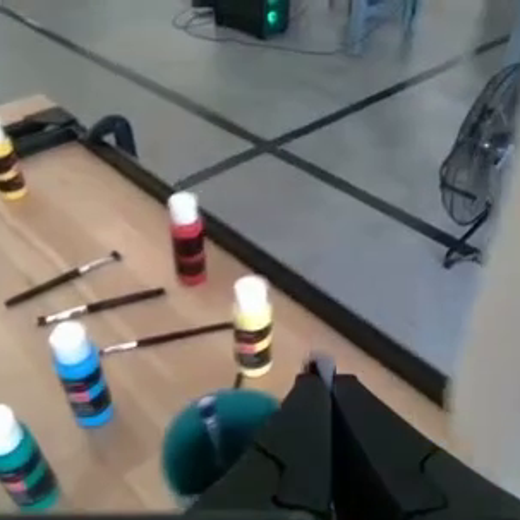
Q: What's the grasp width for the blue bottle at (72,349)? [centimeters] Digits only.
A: 3.1
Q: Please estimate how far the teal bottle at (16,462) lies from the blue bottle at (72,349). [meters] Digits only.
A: 0.088
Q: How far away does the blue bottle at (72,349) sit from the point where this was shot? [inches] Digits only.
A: 16.4
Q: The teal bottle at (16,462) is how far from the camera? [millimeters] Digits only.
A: 375
